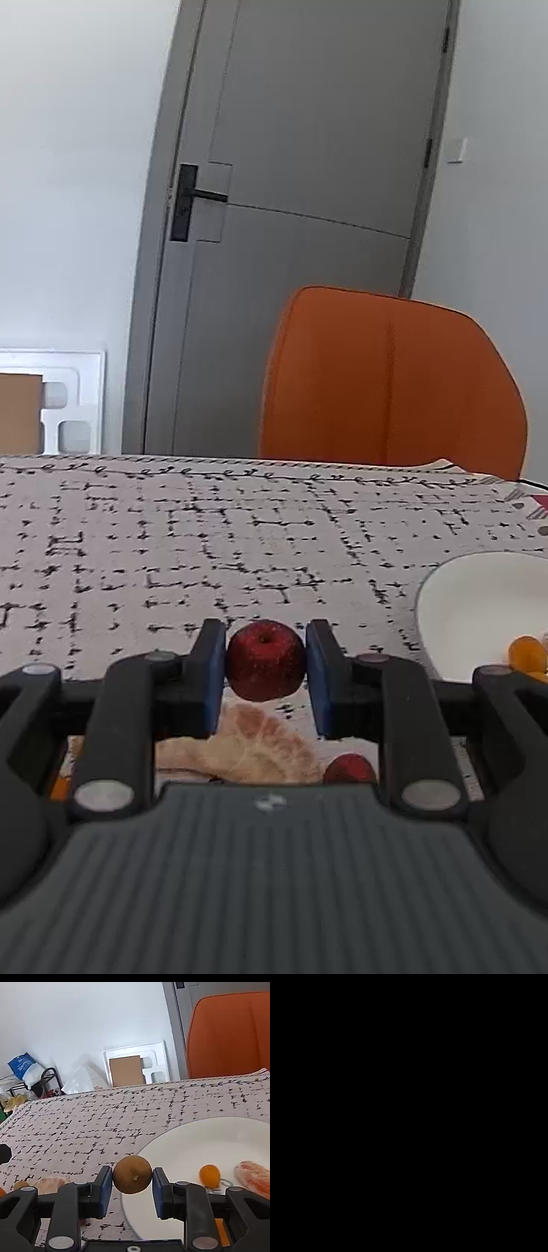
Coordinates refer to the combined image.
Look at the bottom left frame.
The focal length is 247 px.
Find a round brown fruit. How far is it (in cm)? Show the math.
Pixel: (132, 1174)
Opposite edges: (132, 1155), (132, 1194)
Size in the image = 1194 - 1155 = 39 px
Real size ~ 2.0 cm
Depth = focal length * real size / size in the image = 247 * 2.0 / 39 = 12.7 cm
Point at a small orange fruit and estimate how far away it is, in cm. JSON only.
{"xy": [210, 1175], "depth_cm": 24.1}
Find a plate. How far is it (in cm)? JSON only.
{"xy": [225, 1133], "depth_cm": 28.9}
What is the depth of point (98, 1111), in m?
0.471
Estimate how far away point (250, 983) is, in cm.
125.8
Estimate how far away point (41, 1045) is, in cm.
185.3
